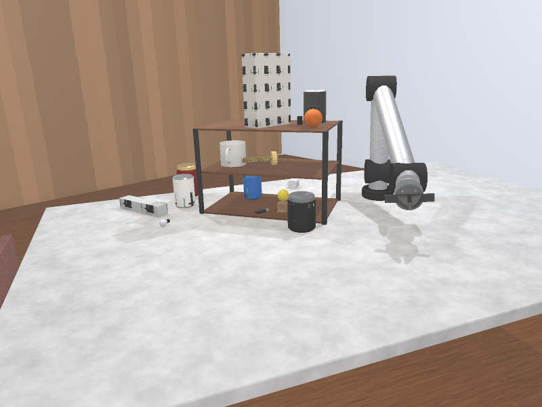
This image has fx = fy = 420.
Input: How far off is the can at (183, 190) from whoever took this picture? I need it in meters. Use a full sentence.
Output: The distance from the camera to the can at (183, 190) is 1.49 meters.
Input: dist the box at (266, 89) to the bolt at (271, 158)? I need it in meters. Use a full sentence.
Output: distance from the box at (266, 89) to the bolt at (271, 158) is roughly 0.24 meters
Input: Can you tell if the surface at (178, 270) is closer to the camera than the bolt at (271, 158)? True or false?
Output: True.
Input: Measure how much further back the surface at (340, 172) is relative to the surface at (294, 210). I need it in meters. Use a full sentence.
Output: The depth gap between the surface at (294, 210) and the farther surface at (340, 172) is 0.28 meters.
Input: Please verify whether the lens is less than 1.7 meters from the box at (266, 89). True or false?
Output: True.
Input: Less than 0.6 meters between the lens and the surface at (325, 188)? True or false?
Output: False.
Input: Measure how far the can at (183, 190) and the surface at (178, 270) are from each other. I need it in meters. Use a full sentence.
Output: The can at (183, 190) and the surface at (178, 270) are 0.51 meters apart.
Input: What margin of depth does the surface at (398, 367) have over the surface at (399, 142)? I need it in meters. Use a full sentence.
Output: The range offset of the surface at (398, 367) beyond the surface at (399, 142) is 0.50 meters.
